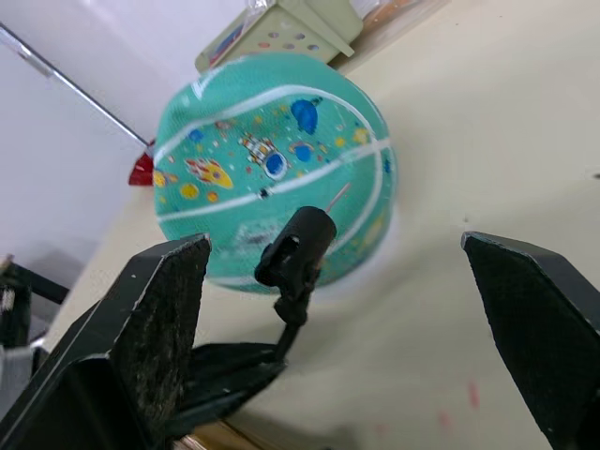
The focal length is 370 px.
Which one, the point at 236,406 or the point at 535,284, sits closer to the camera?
the point at 535,284

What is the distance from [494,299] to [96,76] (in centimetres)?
104.0

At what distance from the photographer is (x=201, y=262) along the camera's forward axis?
98 millimetres

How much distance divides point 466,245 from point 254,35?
1.516ft

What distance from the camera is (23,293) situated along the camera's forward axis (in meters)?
0.178

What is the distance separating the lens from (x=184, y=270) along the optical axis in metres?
0.082

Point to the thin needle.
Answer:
[337,197]

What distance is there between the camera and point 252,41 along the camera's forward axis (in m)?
0.480

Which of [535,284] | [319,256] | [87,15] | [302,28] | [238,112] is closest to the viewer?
[535,284]

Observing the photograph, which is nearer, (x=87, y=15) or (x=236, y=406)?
(x=236, y=406)

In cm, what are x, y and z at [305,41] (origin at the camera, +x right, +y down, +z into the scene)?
(0.6, -23.7, 48.2)

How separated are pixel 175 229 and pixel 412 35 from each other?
0.359 m

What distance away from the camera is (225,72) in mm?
230

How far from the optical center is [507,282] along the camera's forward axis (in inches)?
3.17

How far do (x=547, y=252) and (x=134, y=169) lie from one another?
84.7 cm

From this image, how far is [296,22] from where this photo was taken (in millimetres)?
467

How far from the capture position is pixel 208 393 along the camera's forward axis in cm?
17.5

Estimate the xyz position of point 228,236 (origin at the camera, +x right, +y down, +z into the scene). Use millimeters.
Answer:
(-47, 10, 238)
